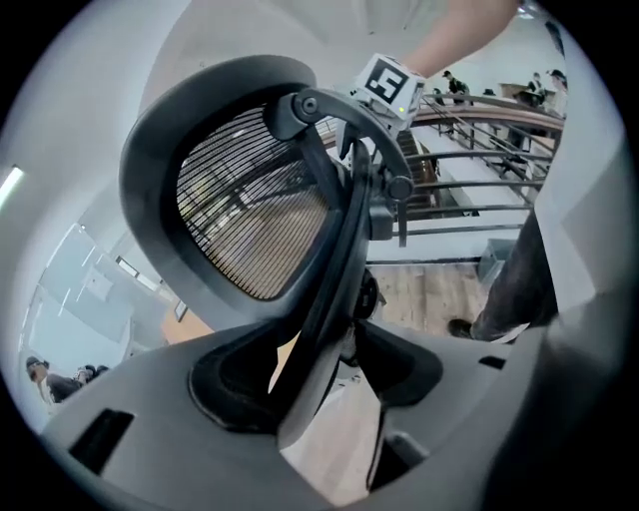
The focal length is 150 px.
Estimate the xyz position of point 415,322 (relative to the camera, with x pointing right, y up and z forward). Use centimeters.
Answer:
(62.8, -45.1, 81.4)

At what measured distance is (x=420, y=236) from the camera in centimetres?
103.1

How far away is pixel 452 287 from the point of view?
82.0cm

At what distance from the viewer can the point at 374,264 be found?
1.229 m

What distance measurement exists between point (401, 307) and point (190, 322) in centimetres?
123.2

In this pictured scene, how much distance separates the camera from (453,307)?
745 millimetres

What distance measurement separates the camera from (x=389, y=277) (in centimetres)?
109.6

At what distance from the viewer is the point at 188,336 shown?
49.0 cm

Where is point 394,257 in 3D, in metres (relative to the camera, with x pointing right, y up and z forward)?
(0.630, -0.043, 1.151)

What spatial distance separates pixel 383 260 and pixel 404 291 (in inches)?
12.24

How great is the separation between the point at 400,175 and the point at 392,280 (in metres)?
0.994

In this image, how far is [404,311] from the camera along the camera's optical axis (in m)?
0.891

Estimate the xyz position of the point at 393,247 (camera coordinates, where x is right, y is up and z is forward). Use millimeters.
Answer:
(620, 47, 1149)

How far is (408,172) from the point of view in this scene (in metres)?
0.239

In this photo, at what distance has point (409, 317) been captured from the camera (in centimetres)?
85.2
